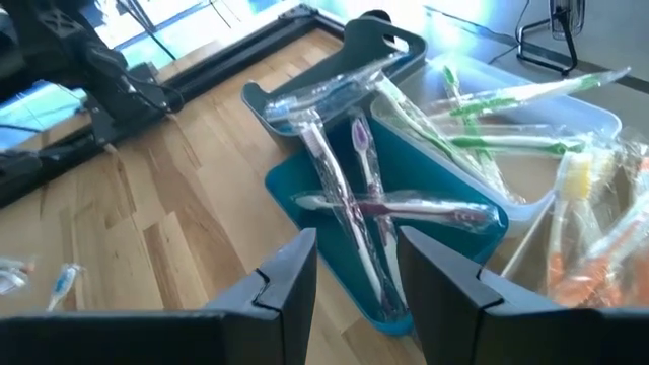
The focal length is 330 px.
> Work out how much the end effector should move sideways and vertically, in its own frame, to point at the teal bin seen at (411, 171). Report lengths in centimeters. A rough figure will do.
6 right; 4 down
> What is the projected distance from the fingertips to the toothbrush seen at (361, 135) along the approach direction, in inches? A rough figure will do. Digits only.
8
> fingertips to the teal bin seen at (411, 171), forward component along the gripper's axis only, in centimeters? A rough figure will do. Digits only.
19
